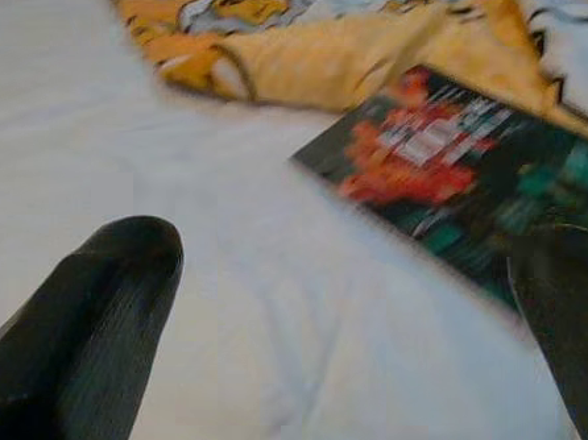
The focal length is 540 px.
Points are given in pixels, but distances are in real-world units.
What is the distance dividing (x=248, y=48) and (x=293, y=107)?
2.53 inches

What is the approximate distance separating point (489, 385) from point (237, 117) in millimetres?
296

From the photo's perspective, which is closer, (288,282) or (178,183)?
(288,282)

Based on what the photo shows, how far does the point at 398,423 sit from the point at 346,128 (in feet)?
0.710

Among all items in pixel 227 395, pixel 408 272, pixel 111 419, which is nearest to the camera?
pixel 111 419

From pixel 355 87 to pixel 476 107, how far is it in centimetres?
9.6

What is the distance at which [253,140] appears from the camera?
42.3cm

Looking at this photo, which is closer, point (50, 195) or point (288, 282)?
point (288, 282)

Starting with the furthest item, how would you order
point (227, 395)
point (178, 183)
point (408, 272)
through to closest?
point (178, 183)
point (408, 272)
point (227, 395)

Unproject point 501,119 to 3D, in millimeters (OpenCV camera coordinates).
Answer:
(142, -69, 361)

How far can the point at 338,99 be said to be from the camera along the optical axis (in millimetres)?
429

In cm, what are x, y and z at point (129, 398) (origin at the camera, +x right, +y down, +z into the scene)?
(-2.4, 2.7, 8.2)

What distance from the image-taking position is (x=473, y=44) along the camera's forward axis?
0.421 meters

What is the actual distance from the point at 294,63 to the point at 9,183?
0.242m

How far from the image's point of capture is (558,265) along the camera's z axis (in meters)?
0.087

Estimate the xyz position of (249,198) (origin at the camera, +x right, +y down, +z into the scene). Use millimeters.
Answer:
(-29, -15, 364)

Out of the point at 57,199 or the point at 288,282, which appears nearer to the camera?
the point at 288,282

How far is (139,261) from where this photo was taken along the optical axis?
0.267ft

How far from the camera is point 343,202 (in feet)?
1.134

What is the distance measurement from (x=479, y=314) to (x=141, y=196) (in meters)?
0.237

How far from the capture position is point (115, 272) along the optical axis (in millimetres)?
75

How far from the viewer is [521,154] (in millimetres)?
336

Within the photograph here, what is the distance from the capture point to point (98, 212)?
37.2 centimetres
